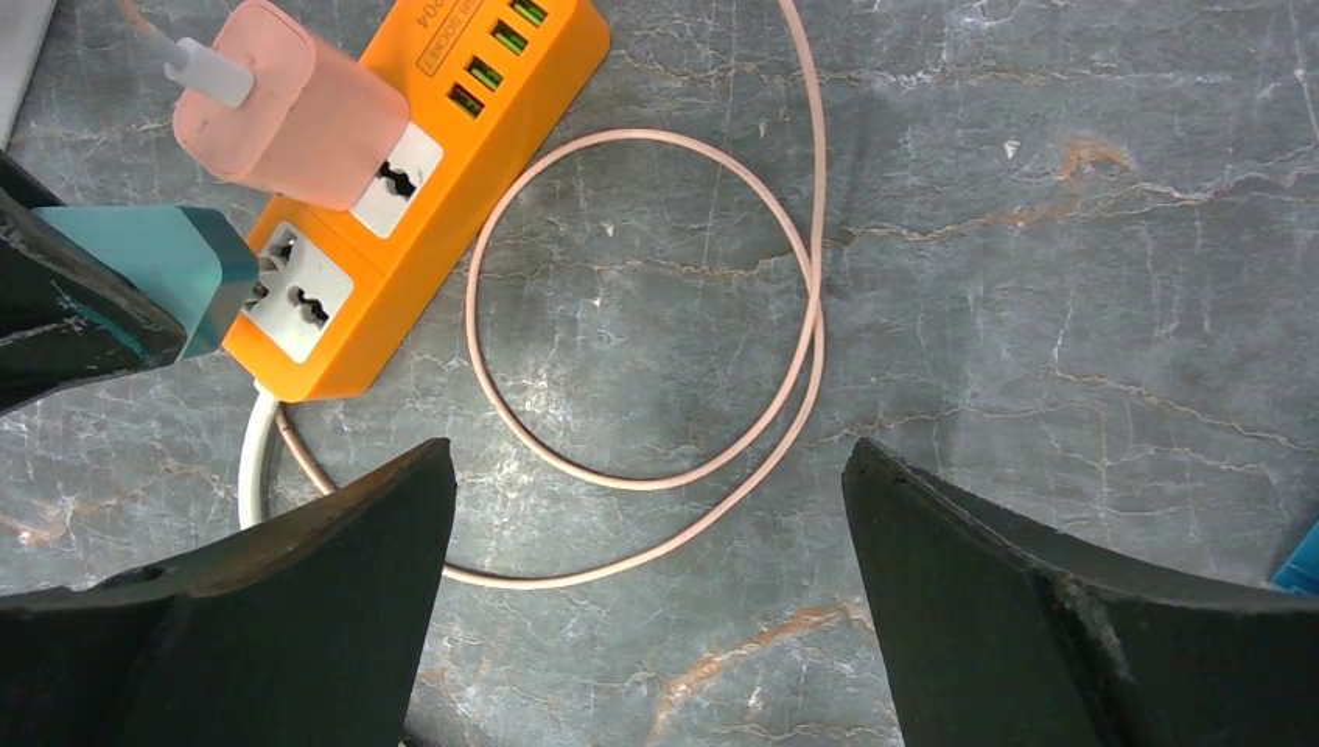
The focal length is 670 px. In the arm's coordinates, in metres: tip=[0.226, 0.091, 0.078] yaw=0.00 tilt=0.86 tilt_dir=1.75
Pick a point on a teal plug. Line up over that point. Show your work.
Teal plug: at (171, 245)
Going straight down, the gripper lands at: (695, 417)
Offset right in the image ≈ -0.126 m
Offset up in the image ≈ 0.050 m
Image right, in the arm's axes = (cos(yaw), sin(yaw)) = (cos(0.00), sin(0.00)) = (1.000, 0.000)
Image up, in the arm's axes = (-sin(yaw), cos(yaw)) = (0.000, 1.000)
Move = offset right × image right + offset up × image up = -0.126 × (1.000, 0.000) + 0.050 × (0.000, 1.000) = (-0.126, 0.050) m
Target = tip + move = (0.226, 0.091) + (-0.126, 0.050) = (0.100, 0.141) m
Length of the move = √((-0.126)² + 0.050²) = 0.136 m
Already lined up (within 0.02 m)? 0.136 ≥ 0.02, so no
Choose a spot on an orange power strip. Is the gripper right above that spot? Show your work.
Orange power strip: at (487, 61)
Going straight down, the gripper lands at: (695, 417)
Offset right in the image ≈ -0.056 m
Offset up in the image ≈ 0.105 m
Image right, in the arm's axes = (cos(yaw), sin(yaw)) = (cos(0.00), sin(0.00)) = (1.000, 0.000)
Image up, in the arm's axes = (-sin(yaw), cos(yaw)) = (0.000, 1.000)
Move = offset right × image right + offset up × image up = -0.056 × (1.000, 0.000) + 0.105 × (0.000, 1.000) = (-0.056, 0.105) m
Target = tip + move = (0.226, 0.091) + (-0.056, 0.105) = (0.170, 0.196) m
Length of the move = √((-0.056)² + 0.105²) = 0.119 m
Lined up (within 0.02 m)? 0.119 ≥ 0.02, so no
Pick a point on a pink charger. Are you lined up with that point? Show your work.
Pink charger: at (299, 143)
Going straight down, the gripper lands at: (695, 417)
Offset right in the image ≈ -0.091 m
Offset up in the image ≈ 0.074 m
Image right, in the arm's axes = (cos(yaw), sin(yaw)) = (cos(0.00), sin(0.00)) = (1.000, 0.000)
Image up, in the arm's axes = (-sin(yaw), cos(yaw)) = (0.000, 1.000)
Move = offset right × image right + offset up × image up = -0.091 × (1.000, 0.000) + 0.074 × (0.000, 1.000) = (-0.091, 0.074) m
Target = tip + move = (0.226, 0.091) + (-0.091, 0.074) = (0.135, 0.165) m
Length of the move = √((-0.091)² + 0.074²) = 0.117 m
Lined up (within 0.02 m)? 0.117 ≥ 0.02, so no
